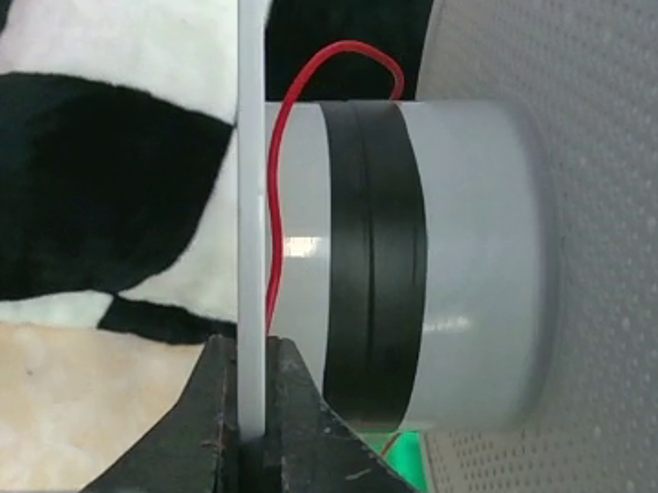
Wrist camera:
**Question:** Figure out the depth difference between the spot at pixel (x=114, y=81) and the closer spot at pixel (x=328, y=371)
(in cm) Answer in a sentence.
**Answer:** How much farther the spot at pixel (x=114, y=81) is than the spot at pixel (x=328, y=371) from the camera: 21.9 cm.

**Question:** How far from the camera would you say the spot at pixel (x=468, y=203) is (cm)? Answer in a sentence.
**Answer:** Along the camera's viewing axis, the spot at pixel (x=468, y=203) is 16.4 cm out.

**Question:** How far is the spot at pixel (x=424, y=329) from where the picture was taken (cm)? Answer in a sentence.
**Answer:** In camera coordinates, the spot at pixel (x=424, y=329) has a depth of 16.3 cm.

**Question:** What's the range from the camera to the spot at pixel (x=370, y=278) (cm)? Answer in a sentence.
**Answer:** The range from the camera to the spot at pixel (x=370, y=278) is 15.9 cm.

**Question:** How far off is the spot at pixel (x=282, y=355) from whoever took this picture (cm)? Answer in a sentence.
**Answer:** By my estimate, the spot at pixel (x=282, y=355) is 13.8 cm from the camera.

